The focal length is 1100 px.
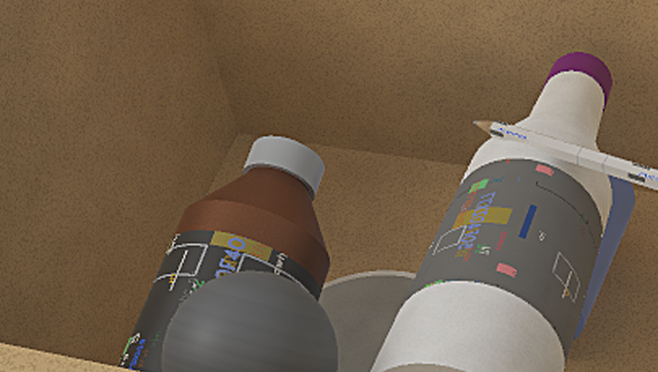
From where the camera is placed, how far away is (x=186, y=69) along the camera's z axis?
1.961ft

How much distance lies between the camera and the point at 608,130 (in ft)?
1.860

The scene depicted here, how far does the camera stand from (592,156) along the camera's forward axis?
399mm

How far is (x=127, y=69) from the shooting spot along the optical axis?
1.779 feet

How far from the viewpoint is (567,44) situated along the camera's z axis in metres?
0.534

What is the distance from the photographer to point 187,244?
1.304 ft

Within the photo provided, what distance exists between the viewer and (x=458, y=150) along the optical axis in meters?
0.617

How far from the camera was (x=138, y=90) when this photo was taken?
0.555m
